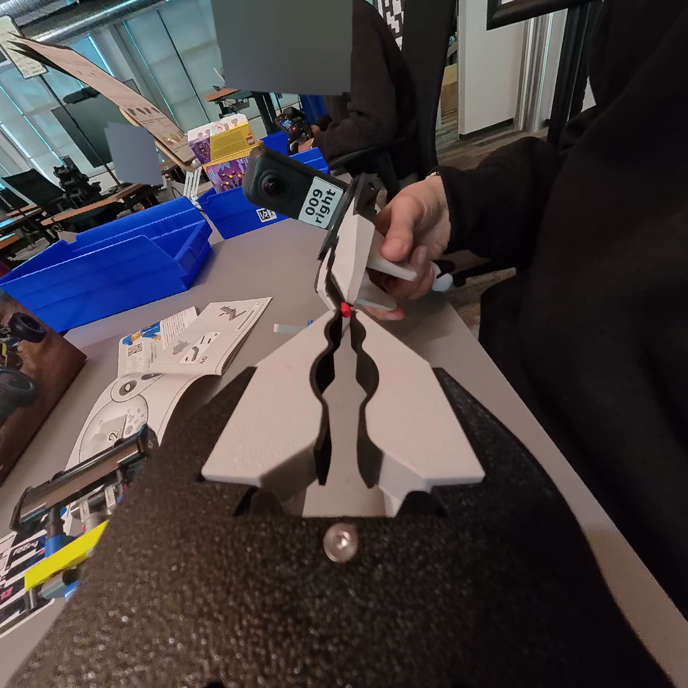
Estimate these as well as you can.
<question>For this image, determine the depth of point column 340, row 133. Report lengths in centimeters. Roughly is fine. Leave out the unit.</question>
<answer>85</answer>
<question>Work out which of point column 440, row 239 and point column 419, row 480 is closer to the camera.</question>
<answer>point column 419, row 480</answer>
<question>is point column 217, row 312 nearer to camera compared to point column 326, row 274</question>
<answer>No</answer>
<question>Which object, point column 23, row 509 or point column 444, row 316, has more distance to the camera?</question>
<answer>point column 444, row 316</answer>
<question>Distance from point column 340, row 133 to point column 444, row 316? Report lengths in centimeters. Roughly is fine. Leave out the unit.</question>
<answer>84</answer>
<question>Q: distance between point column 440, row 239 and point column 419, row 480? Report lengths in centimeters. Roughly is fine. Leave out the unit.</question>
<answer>25</answer>
